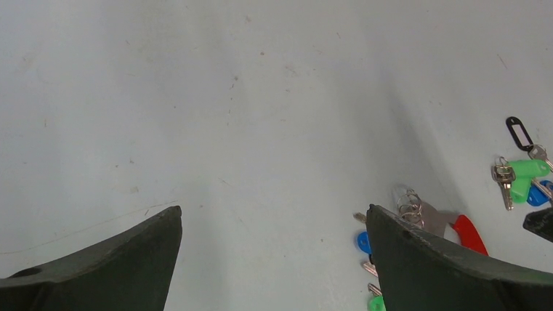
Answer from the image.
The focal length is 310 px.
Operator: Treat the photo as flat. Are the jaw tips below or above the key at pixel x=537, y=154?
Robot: below
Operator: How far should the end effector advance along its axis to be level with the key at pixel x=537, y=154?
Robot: 7.3 inches
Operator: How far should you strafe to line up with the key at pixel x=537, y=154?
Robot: 12.8 inches right
